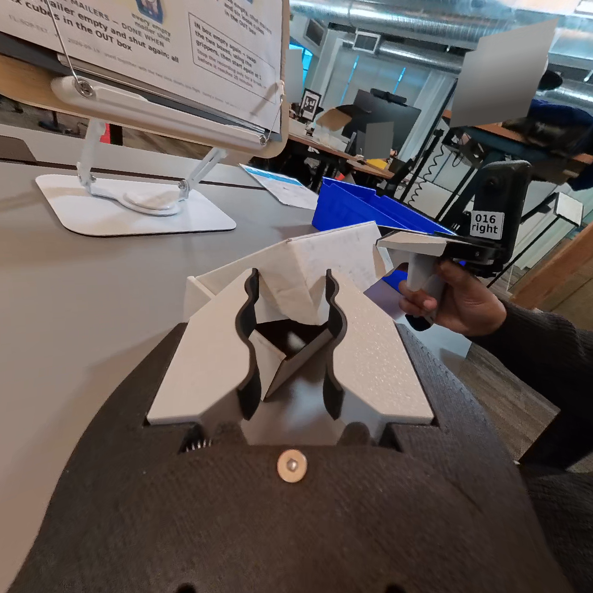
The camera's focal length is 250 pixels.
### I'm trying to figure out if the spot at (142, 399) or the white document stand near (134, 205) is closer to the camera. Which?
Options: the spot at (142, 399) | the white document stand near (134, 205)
the spot at (142, 399)

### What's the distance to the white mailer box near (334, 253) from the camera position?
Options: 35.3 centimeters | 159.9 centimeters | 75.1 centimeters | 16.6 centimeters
16.6 centimeters

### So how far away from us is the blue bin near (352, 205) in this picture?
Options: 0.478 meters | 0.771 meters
0.478 meters

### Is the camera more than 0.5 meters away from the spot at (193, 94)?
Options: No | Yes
No

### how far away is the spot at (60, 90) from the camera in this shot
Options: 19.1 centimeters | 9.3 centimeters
19.1 centimeters

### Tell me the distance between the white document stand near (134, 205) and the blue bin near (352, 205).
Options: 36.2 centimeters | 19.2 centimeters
36.2 centimeters

